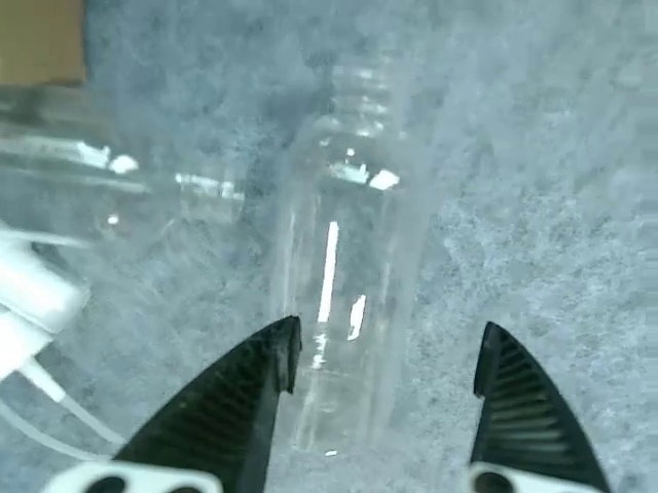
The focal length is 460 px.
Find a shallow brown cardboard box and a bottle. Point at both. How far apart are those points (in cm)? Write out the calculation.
Shallow brown cardboard box: at (39, 30), depth ≈ 10.6 cm
Bottle: at (353, 221), depth ≈ 14.9 cm
Gap in the image plane ≈ 8.5 cm
Depth gap = 14.9 - 10.6 = 4.3 cm
Total distance = √(gap in the image plane² + depth gap²) = √(8.5² + 4.3²) = 9.5 cm
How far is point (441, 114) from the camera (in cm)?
13.8
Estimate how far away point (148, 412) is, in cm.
17.7
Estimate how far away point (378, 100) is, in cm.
13.6
